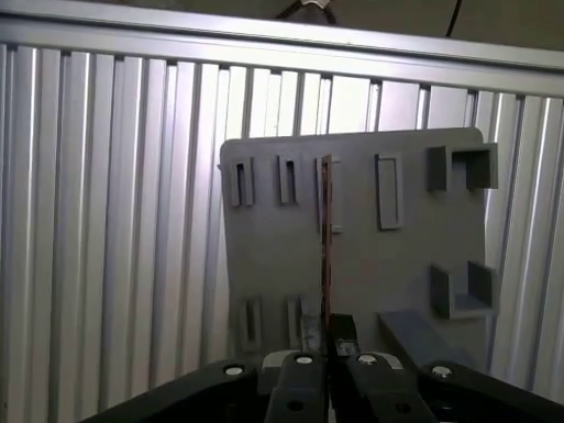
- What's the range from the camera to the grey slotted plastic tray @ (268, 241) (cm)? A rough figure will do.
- About 34 cm.
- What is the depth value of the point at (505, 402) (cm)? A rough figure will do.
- 10 cm or so.
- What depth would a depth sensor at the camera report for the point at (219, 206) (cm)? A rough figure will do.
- Close to 34 cm.
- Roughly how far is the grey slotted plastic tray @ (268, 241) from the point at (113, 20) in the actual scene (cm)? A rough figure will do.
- roughly 20 cm
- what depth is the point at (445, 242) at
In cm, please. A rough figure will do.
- It's 34 cm away.
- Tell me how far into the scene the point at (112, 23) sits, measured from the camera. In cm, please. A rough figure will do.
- Roughly 33 cm.
